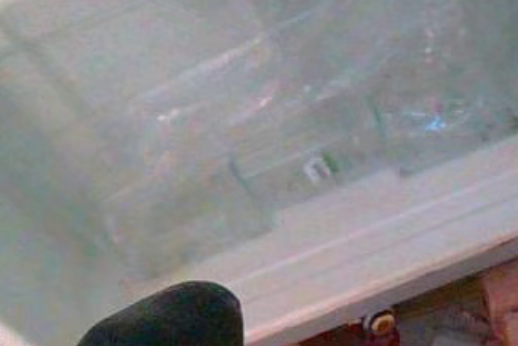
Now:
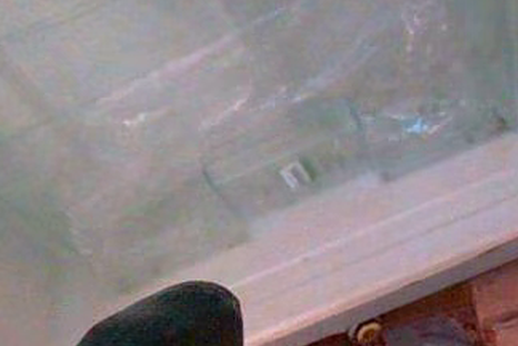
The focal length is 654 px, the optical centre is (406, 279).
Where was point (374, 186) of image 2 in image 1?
[393, 181]
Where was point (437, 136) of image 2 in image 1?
[453, 134]
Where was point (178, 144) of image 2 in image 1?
[207, 139]
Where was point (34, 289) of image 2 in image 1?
[69, 274]
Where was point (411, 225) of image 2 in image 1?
[427, 219]
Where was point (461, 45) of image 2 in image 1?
[477, 47]
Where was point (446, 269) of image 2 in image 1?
[460, 262]
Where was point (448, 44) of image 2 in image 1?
[465, 46]
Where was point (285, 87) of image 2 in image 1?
[309, 86]
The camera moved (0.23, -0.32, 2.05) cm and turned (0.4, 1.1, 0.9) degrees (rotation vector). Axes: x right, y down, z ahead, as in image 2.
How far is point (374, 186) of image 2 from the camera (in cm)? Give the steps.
Match in image 1: (393, 181)
Lens distortion: small
With the camera's turn undone = (393, 181) rotated by (-0.4, -1.1, -0.9) degrees = (379, 186)
Disparity in x = 379 - 374 = 5 px, too small to triangulate
Estimated depth ~ 46.8 cm
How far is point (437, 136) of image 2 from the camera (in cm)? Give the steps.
Match in image 1: (453, 134)
Lens distortion: small
With the camera's turn undone = (453, 134) rotated by (-0.4, -1.1, -0.9) degrees = (438, 138)
Disparity in y = 138 - 136 = 2 px, too small to triangulate
Estimated depth ~ 46.6 cm
